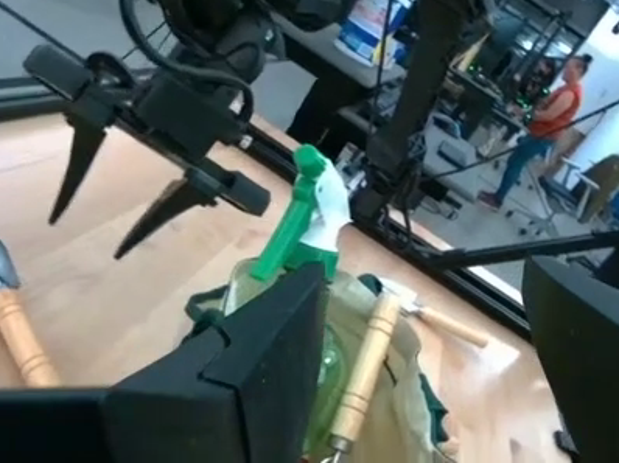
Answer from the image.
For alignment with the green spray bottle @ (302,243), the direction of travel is left.
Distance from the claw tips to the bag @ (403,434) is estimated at eight inches.
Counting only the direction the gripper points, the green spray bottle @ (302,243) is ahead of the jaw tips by six inches.
